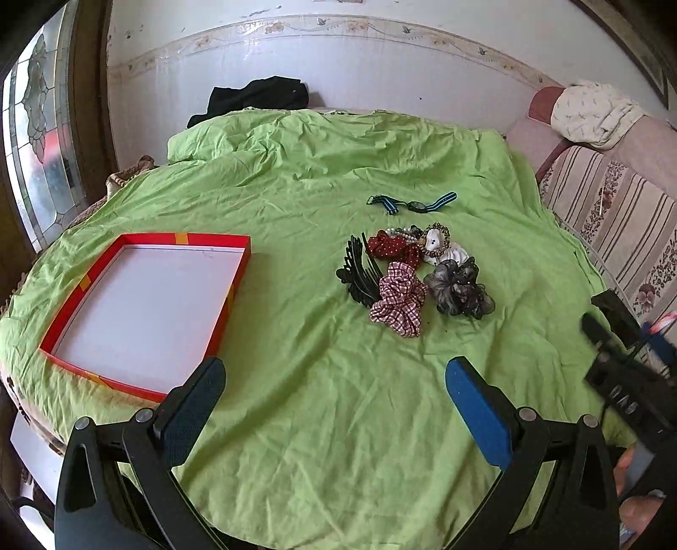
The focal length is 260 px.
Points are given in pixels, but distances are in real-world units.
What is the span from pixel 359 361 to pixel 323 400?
5.7 cm

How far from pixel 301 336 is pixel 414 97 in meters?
0.929

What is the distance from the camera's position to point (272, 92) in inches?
25.90

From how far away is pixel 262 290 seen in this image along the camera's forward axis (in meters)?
0.329

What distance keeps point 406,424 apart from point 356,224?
35.6 centimetres

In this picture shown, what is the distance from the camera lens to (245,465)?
0.169 meters

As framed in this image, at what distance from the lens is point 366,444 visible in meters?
0.193

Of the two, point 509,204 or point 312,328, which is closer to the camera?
point 312,328

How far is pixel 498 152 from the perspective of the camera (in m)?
0.548

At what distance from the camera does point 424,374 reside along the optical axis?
249 millimetres

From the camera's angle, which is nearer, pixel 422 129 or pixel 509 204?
pixel 509 204

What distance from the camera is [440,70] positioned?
0.654 m

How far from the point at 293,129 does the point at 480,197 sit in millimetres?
511

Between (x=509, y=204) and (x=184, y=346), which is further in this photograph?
(x=509, y=204)

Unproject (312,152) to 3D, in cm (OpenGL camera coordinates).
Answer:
(-6.3, 33.2, -60.4)

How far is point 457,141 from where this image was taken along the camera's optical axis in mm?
604

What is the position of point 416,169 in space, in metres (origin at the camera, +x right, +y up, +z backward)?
(0.204, 0.290, -0.598)

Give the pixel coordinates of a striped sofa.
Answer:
(626, 220)
